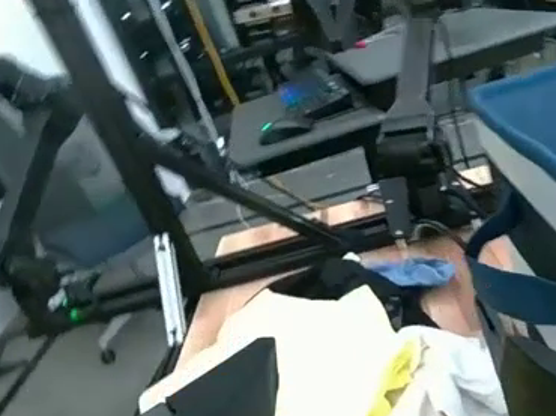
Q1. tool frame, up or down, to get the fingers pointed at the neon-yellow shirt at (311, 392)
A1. Down

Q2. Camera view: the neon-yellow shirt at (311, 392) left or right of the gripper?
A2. Left

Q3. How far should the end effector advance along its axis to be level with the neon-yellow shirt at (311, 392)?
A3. Approximately 10.8 in

